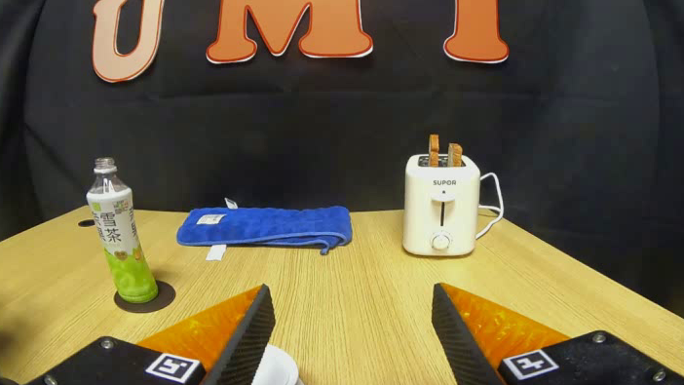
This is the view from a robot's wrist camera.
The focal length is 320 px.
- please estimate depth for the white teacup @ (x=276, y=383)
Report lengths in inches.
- 8.3 in
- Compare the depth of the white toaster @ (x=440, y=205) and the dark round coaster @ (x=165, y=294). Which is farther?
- the white toaster
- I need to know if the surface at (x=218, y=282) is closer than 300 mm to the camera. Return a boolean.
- false
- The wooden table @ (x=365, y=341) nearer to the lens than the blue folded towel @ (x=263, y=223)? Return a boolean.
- true
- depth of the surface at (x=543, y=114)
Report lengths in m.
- 0.799 m
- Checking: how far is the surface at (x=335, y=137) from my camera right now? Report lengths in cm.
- 80.7 cm
